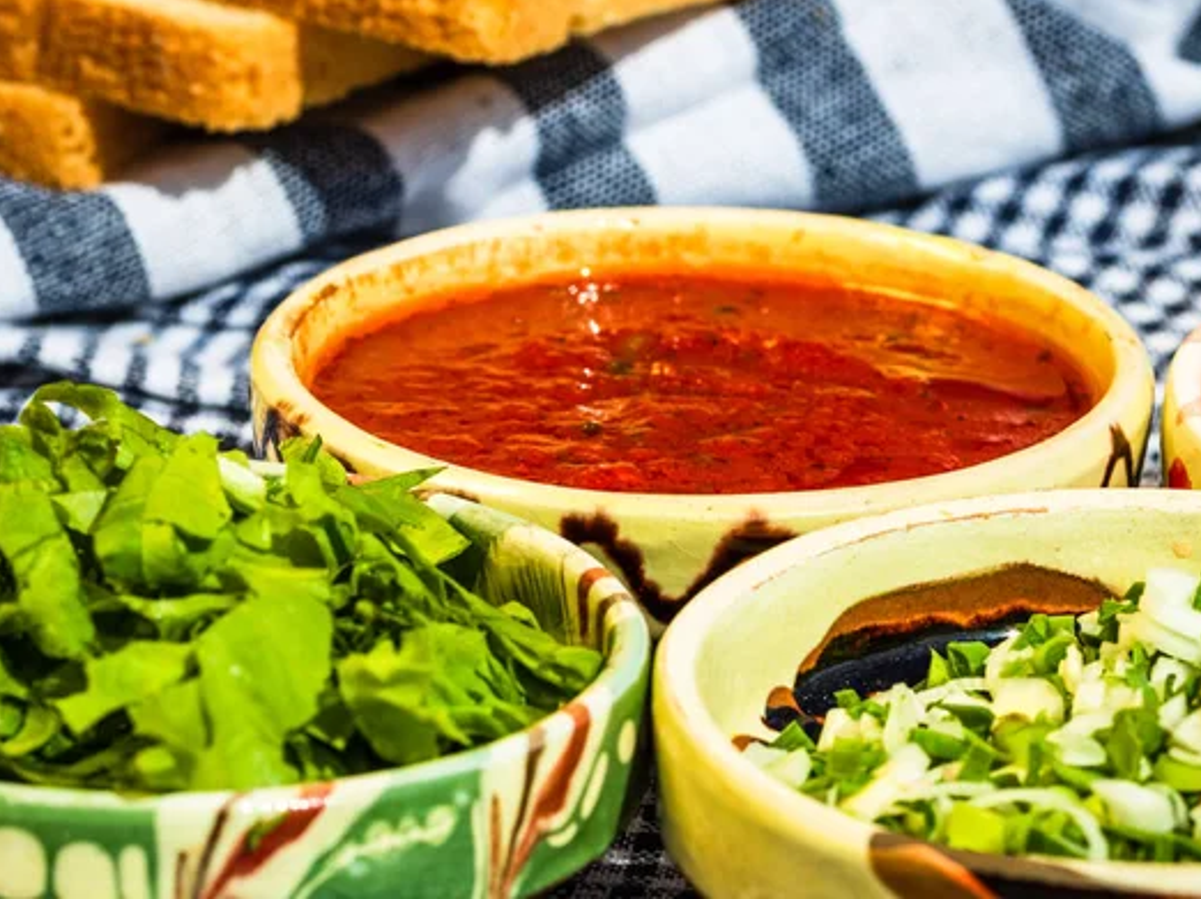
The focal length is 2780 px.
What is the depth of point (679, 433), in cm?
39.2
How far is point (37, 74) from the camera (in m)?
0.54
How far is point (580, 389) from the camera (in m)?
0.41
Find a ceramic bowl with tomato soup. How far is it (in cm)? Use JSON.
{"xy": [700, 375], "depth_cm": 41.4}
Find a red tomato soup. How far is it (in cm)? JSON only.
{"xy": [700, 387], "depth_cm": 40.9}
